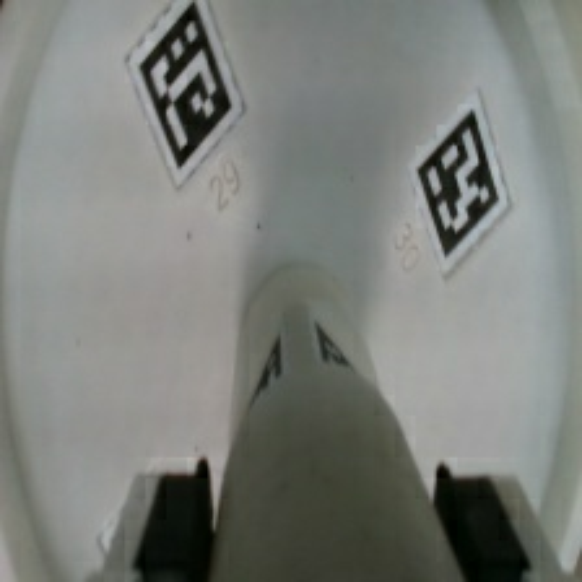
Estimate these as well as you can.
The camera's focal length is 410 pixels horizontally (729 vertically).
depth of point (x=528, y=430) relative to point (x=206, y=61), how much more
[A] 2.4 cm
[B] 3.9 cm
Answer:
[A] 2.4 cm
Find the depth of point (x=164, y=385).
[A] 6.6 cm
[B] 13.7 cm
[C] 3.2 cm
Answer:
[B] 13.7 cm
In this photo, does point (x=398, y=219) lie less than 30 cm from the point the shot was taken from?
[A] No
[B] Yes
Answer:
[B] Yes
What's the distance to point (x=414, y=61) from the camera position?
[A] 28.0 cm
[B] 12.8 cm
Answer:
[B] 12.8 cm
